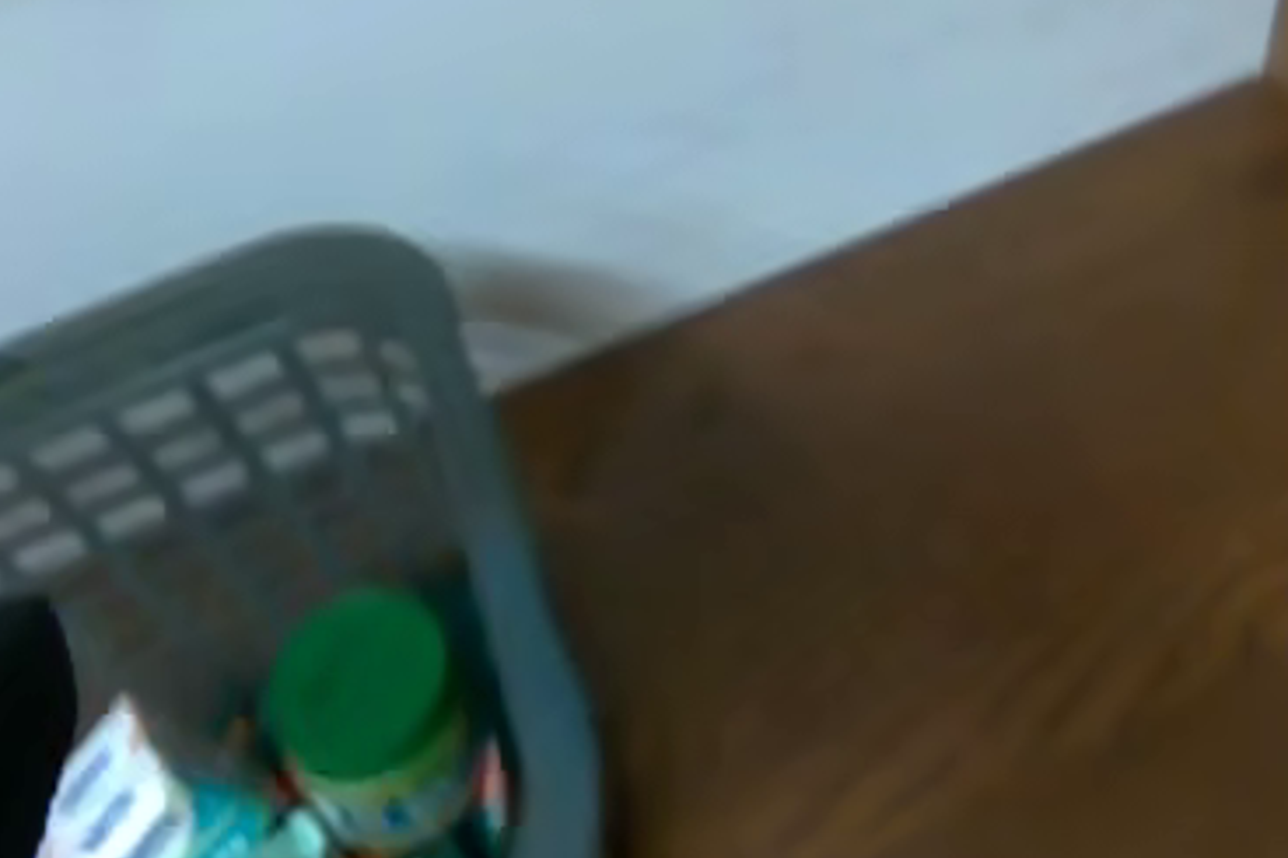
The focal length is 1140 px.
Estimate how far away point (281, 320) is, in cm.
45.7
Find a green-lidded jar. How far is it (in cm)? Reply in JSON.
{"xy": [362, 688], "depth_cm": 41.2}
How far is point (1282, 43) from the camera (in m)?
0.79
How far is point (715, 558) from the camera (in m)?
0.63
